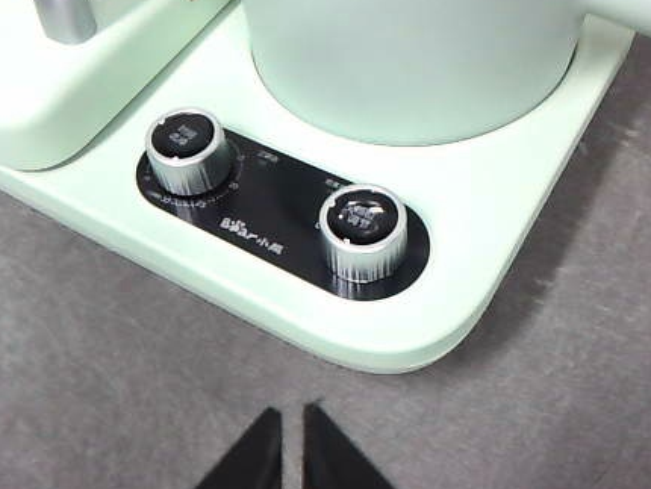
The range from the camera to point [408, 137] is 29.6 centimetres.
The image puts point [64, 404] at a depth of 29.8 centimetres.
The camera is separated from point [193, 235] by 27.9 centimetres.
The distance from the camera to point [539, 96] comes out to 30.3 centimetres.
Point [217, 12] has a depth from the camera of 35.4 centimetres.
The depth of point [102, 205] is 29.0 centimetres.
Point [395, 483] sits 27.3 centimetres from the camera.
